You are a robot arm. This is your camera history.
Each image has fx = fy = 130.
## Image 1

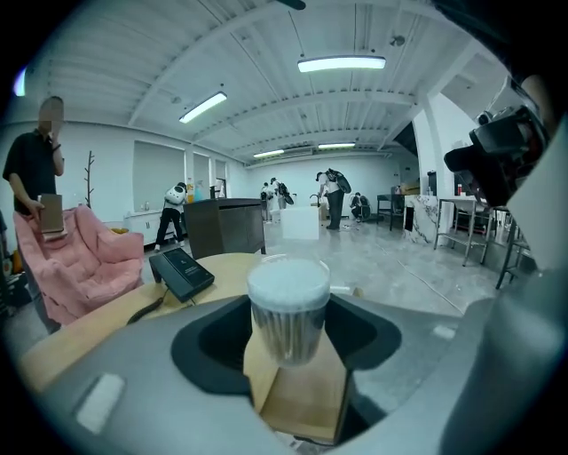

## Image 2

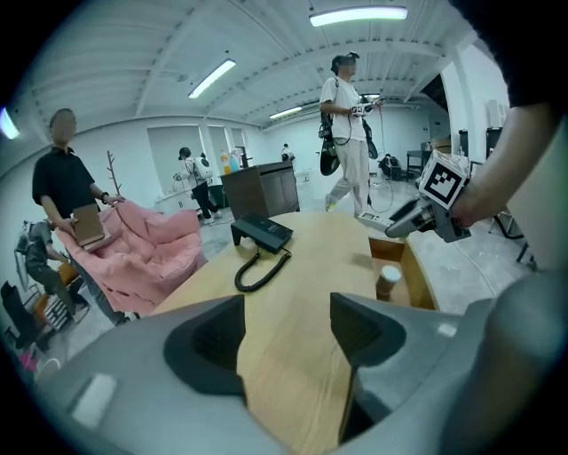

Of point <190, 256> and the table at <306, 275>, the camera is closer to the table at <306, 275>.
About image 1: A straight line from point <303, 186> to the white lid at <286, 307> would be 5.35 m long.
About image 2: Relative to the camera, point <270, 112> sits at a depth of 3.72 m.
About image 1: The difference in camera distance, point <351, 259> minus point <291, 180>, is -3.66 m.
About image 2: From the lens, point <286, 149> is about 4.84 m away.
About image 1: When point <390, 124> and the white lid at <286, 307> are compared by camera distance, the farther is point <390, 124>.
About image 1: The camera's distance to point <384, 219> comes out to 3.81 m.
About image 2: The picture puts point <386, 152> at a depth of 3.63 m.
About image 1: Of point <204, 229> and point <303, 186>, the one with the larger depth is point <303, 186>.
